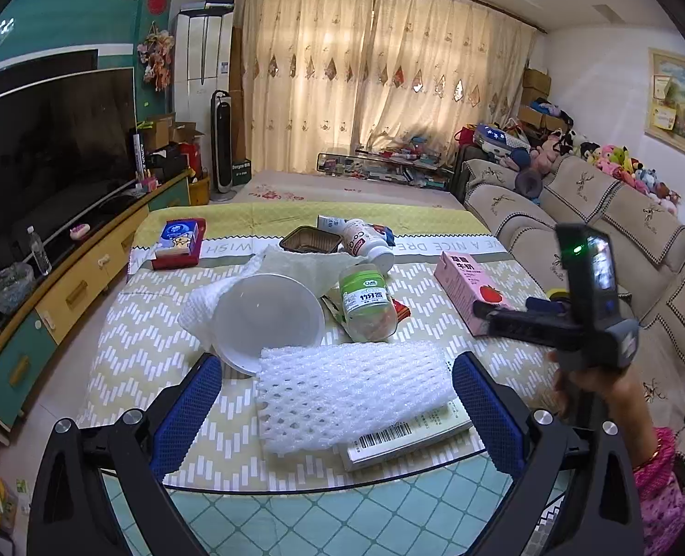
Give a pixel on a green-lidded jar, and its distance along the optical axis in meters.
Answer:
(367,303), 0.251 meters

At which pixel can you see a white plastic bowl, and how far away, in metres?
[267,321], 0.223 metres

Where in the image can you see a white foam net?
(350, 386)

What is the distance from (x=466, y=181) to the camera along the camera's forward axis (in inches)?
83.50

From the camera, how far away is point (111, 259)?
3.752ft

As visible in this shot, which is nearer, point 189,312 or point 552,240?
point 189,312

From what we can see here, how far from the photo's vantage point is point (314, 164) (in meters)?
2.714

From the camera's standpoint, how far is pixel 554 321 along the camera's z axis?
17.3 centimetres

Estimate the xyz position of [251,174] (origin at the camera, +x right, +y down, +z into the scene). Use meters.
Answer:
(-0.864, -0.997, 2.509)

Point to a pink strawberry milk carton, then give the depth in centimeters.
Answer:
(468, 289), 30.8 centimeters

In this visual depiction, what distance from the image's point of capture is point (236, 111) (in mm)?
2217

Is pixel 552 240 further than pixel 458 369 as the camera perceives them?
Yes

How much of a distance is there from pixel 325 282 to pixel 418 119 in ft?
9.142

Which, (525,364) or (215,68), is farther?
(215,68)

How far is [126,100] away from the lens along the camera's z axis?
45.99 inches

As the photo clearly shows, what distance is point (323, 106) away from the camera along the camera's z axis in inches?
96.25

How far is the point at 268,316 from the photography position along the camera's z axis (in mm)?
221

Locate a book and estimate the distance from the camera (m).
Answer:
(410, 437), 0.173 m

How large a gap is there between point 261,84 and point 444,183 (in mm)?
1995

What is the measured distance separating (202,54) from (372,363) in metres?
2.667

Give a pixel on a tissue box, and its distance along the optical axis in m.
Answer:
[179,243], 0.332 m

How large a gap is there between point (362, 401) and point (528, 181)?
2.343 m

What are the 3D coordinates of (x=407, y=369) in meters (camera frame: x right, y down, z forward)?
(0.048, 0.067, 0.198)
